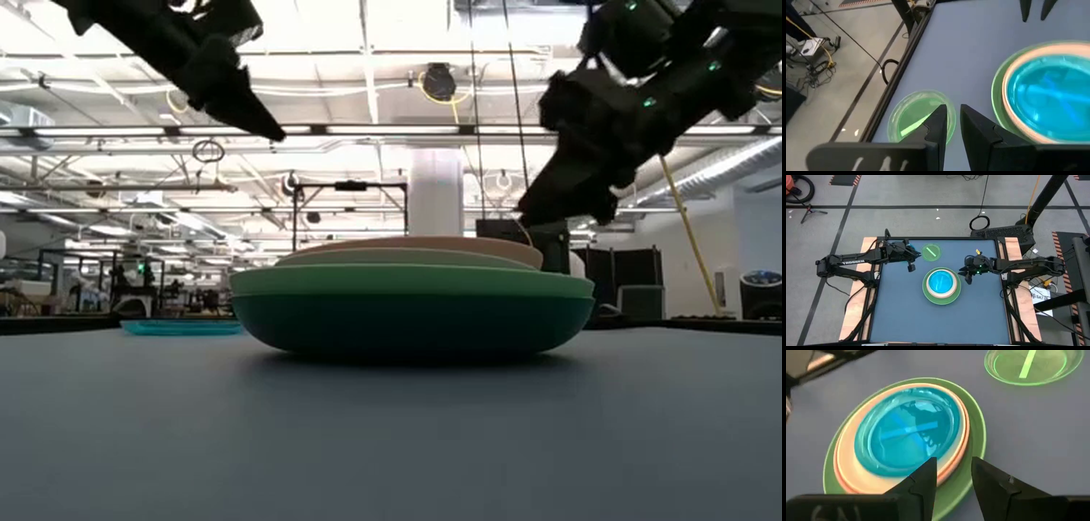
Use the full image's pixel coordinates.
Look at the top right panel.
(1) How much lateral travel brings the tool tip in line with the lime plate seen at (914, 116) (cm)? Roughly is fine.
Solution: Left 7 centimeters.
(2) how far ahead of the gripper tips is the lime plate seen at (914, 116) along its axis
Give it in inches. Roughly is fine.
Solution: Approximately 9 inches.
